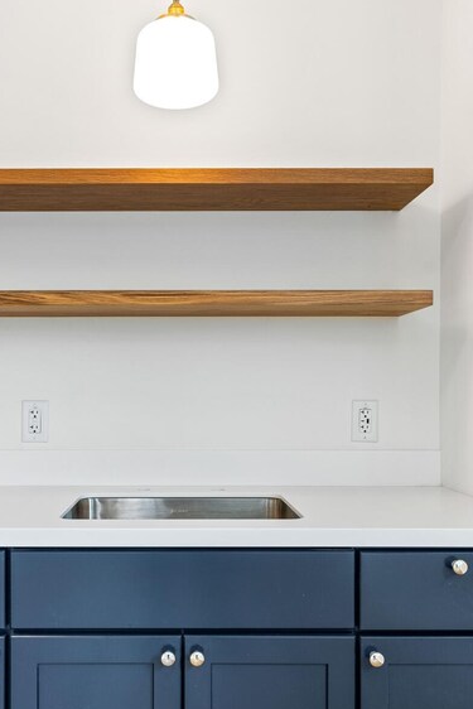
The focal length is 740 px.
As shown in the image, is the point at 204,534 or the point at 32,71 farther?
the point at 32,71

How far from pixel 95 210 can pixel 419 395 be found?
3.37 feet

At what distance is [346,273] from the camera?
211cm

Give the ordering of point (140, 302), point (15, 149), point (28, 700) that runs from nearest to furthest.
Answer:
point (28, 700) < point (140, 302) < point (15, 149)

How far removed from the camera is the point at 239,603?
139 cm

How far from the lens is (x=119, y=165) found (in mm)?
2073

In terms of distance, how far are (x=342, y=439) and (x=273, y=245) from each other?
1.87 ft

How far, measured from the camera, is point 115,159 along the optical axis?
82.0 inches

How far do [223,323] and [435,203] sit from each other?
67 cm

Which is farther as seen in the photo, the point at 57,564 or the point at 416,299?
the point at 416,299

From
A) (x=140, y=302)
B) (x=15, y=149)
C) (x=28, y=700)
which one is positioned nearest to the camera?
(x=28, y=700)

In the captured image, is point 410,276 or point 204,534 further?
point 410,276

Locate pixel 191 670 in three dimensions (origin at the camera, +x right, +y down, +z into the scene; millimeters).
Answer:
(-86, 603, 1368)

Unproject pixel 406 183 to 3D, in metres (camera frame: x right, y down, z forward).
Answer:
(0.40, -0.40, 1.83)

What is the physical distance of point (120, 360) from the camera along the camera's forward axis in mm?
2047

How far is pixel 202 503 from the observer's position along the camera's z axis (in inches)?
74.5

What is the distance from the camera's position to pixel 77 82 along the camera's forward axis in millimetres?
2092

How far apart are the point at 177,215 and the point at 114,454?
0.68 metres

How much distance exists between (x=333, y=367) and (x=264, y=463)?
328 millimetres

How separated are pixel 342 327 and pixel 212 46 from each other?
0.82 m

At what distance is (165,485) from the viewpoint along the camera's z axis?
2011 mm

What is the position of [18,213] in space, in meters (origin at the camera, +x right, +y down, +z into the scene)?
(-0.61, -0.39, 2.05)

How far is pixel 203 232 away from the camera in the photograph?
209 cm
